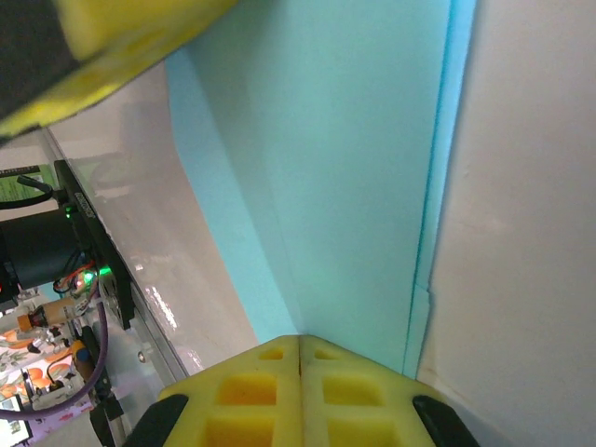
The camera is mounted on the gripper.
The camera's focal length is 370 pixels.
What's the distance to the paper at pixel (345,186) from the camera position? approx. 69 millimetres
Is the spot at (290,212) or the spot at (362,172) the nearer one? the spot at (362,172)
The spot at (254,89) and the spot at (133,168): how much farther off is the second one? approx. 99 millimetres
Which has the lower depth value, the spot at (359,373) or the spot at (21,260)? the spot at (359,373)
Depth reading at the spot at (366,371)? approx. 72 millimetres
